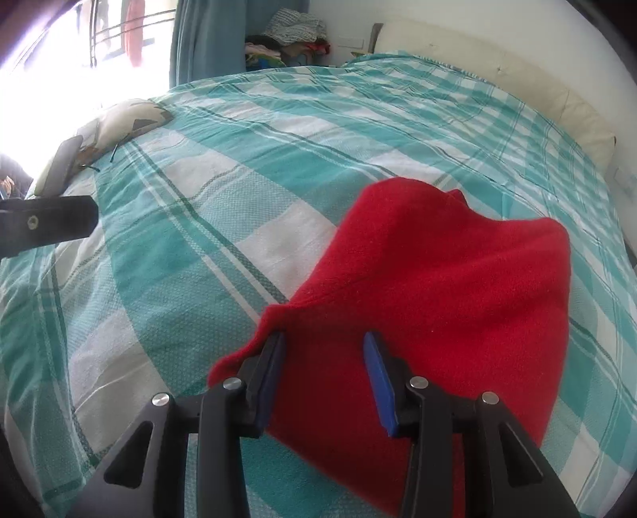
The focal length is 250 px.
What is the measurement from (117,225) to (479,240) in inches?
12.48

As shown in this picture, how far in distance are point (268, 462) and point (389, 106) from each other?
2.251 ft

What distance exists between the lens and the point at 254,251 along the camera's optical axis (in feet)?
0.557

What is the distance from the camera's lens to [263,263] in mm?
163

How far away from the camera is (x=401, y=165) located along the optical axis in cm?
24.5

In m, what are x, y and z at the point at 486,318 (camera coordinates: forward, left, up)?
(0.117, -0.096, -0.026)

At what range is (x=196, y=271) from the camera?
0.152 meters

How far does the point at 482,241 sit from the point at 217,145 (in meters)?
0.314

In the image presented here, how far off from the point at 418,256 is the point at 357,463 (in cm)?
11.7

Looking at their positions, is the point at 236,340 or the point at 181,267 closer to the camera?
the point at 236,340

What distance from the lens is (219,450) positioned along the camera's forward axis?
4.6cm

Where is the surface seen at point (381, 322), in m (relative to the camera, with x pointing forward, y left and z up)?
(0.119, -0.030, -0.024)

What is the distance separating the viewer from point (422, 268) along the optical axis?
0.135 m

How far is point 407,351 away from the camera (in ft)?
0.371

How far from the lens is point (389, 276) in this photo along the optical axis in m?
0.129

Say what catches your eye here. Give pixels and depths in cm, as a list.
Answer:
- garment (438,287): 12.7 cm

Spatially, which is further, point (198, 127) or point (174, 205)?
point (198, 127)

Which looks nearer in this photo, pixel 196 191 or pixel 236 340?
pixel 236 340
